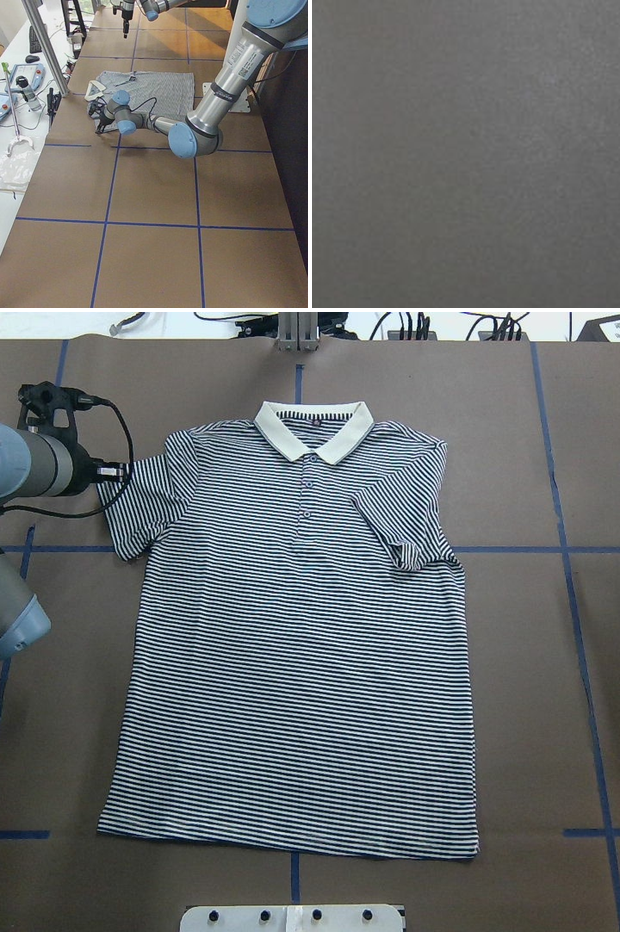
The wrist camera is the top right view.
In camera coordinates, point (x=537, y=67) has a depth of 225 millimetres.
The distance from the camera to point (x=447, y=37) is 225 millimetres.
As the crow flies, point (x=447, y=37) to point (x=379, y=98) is 31 millimetres.
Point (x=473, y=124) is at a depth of 212 millimetres.
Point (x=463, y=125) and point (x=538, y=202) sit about 30 millimetres from each other.
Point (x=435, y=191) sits 201 millimetres from the camera.
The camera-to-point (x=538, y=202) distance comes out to 204 millimetres.
